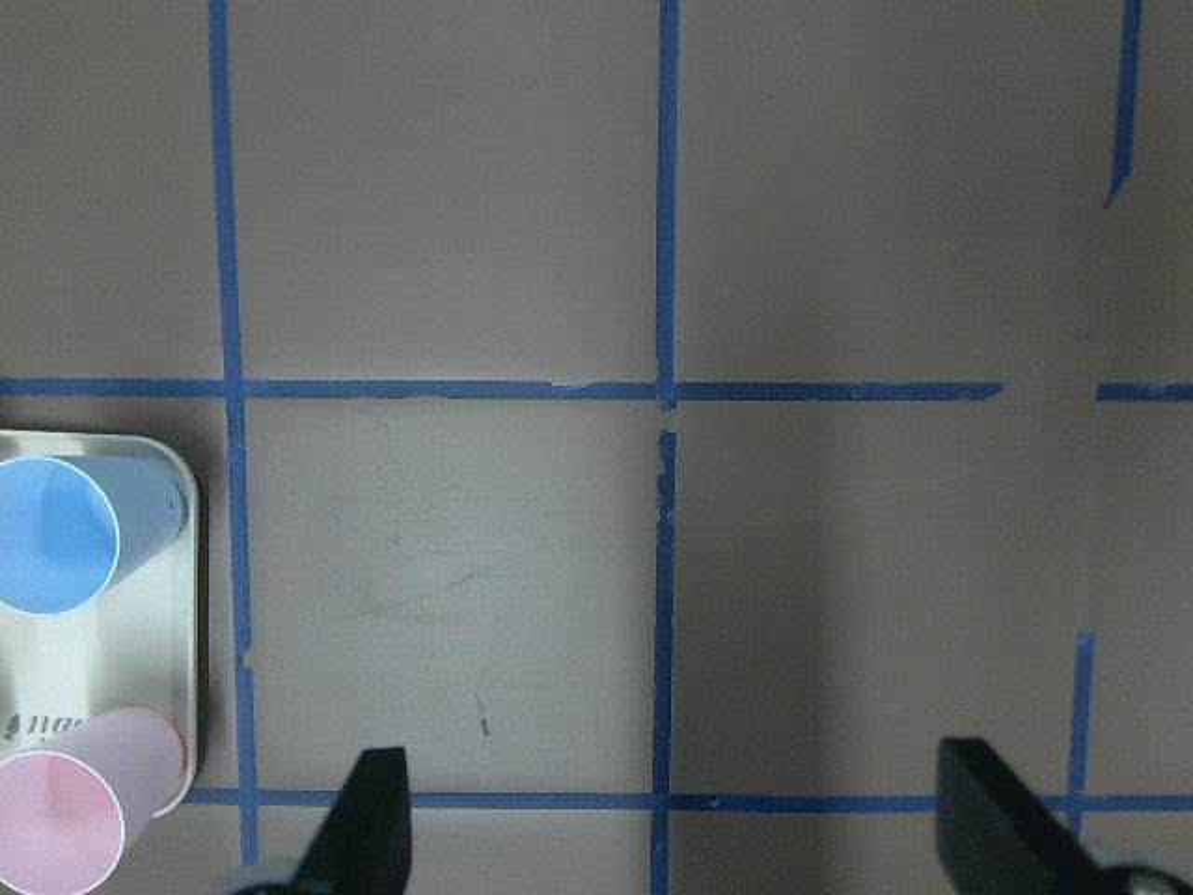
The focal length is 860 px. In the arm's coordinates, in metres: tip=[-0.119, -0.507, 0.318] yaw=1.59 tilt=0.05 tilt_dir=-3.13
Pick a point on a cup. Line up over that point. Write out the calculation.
Cup: at (84, 521)
Spot straight below the gripper: (628, 515)
Error right in the image ~ -0.292 m
Error up in the image ~ 0.007 m
Image right, in the arm's axes = (cos(yaw), sin(yaw)) = (cos(1.59), sin(1.59)) = (-0.019, 1.000)
Image up, in the arm's axes = (-sin(yaw), cos(yaw)) = (-1.000, -0.019)
Move = error right * image right + error up * image up = -0.292 * (-0.019, 1.000) + 0.007 * (-1.000, -0.019) = (-0.001, -0.292) m
Target = tip + move = (-0.119, -0.507) + (-0.001, -0.292) = (-0.120, -0.799) m
Distance to move = sqrt((-0.001)**2 + (-0.292)**2) = 0.292 m
Lined up before the move (within 0.02 m)? 0.292 >= 0.02, so no
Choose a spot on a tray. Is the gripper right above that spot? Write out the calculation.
Tray: at (122, 651)
Spot straight below the gripper: (628, 515)
Error right in the image ~ -0.293 m
Error up in the image ~ -0.074 m
Image right, in the arm's axes = (cos(yaw), sin(yaw)) = (cos(1.59), sin(1.59)) = (-0.019, 1.000)
Image up, in the arm's axes = (-sin(yaw), cos(yaw)) = (-1.000, -0.019)
Move = error right * image right + error up * image up = -0.293 * (-0.019, 1.000) + (-0.074) * (-1.000, -0.019) = (0.080, -0.292) m
Target = tip + move = (-0.119, -0.507) + (0.080, -0.292) = (-0.039, -0.799) m
Distance to move = sqrt(0.080**2 + (-0.292)**2) = 0.303 m
Lined up (within 0.02 m)? 0.303 >= 0.02, so no
